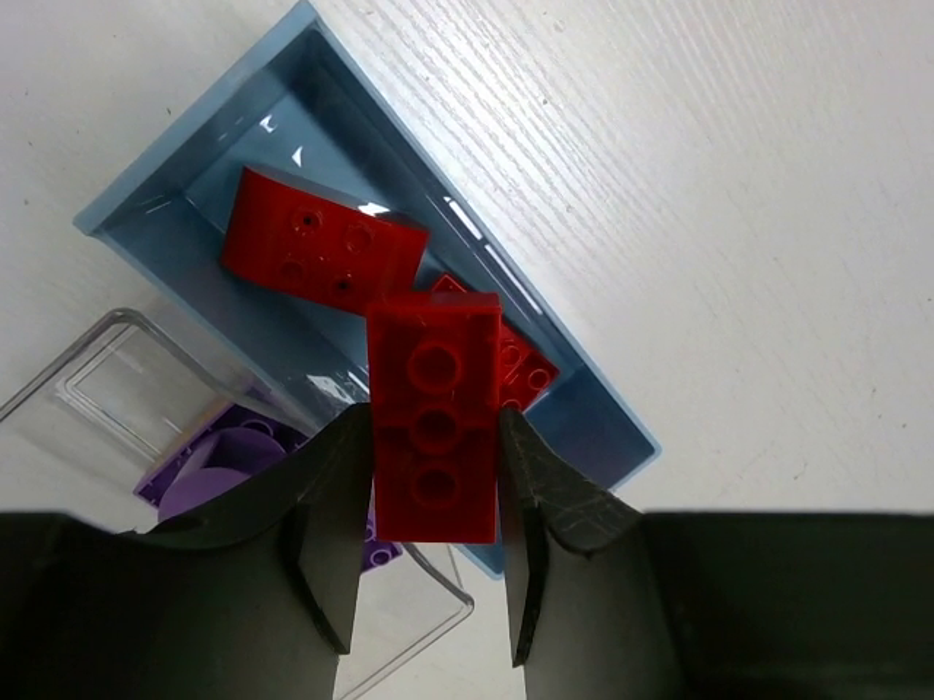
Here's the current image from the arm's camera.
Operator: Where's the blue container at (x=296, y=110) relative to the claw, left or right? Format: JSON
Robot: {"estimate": "left"}
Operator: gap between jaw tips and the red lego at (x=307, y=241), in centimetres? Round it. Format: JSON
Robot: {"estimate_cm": 7}
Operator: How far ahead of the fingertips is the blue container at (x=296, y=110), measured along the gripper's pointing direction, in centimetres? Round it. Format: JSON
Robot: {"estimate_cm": 11}
